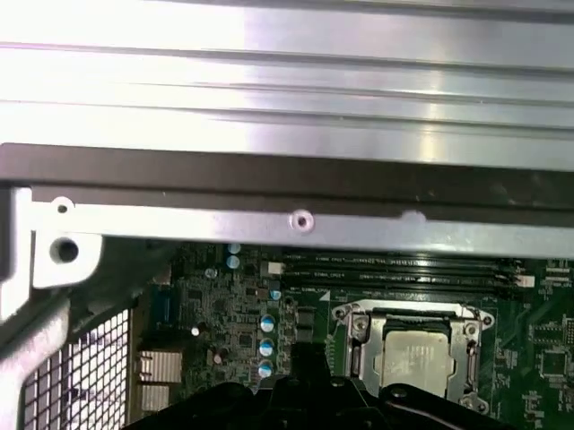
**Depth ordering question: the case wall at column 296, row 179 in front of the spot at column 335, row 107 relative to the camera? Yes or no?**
Yes.

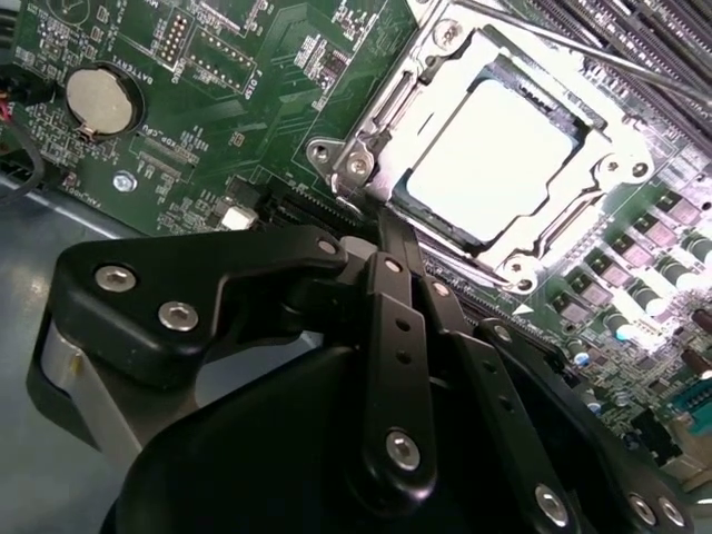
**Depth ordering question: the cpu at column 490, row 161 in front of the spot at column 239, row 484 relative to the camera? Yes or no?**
No.

